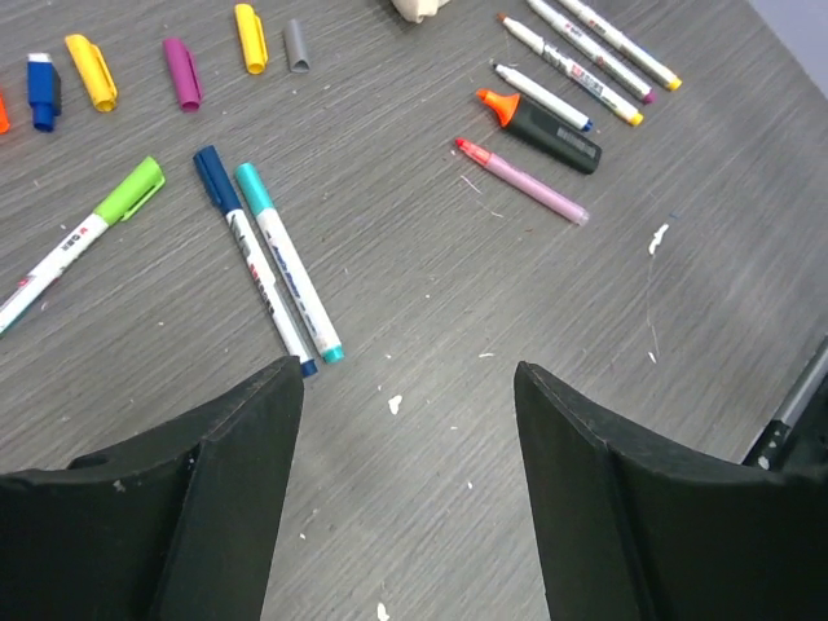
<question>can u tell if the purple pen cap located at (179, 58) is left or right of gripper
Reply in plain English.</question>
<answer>From the hand's current position, the purple pen cap located at (179, 58) is to the left.</answer>
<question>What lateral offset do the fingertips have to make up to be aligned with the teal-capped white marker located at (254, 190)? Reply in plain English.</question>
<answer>Centering the tool tip on the teal-capped white marker located at (254, 190) calls for a sideways translation of 8.8 cm left.</answer>
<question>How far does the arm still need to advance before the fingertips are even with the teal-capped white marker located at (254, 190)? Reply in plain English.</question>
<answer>Counting only the direction the gripper points, the teal-capped white marker located at (254, 190) is ahead of the jaw tips by 15.0 cm.</answer>
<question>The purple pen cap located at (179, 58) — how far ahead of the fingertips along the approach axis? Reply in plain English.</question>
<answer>The forward offset of the purple pen cap located at (179, 58) from the gripper's fingertips along the gripper's pointing direction is 21.3 cm.</answer>
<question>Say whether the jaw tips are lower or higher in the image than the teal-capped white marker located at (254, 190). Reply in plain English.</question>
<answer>In the image, the jaw tips appear lower than the teal-capped white marker located at (254, 190).</answer>
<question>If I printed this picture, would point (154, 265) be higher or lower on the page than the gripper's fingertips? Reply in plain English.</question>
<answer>Point (154, 265) is higher in the picture.</answer>
